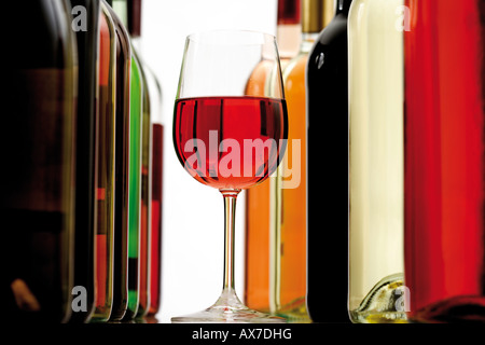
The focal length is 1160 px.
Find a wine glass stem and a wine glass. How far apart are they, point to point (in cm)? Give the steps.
Wine glass stem: pixel (229, 237), depth: about 84.7 cm
Wine glass: pixel (230, 136), depth: about 82.6 cm
Gap in the image plane: about 7.3 cm
Depth gap = 84.7 - 82.6 = 2.1 cm
Total distance = sqrt(gap in the image plane^2 + depth gap^2) = sqrt(7.3^2 + 2.1^2) = 7.6 cm
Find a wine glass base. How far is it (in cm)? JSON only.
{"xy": [227, 316], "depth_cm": 79.2}
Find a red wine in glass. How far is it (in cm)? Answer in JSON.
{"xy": [230, 138], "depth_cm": 82.5}
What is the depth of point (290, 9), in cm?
99.3
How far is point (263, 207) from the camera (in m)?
1.011
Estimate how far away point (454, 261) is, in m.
0.725
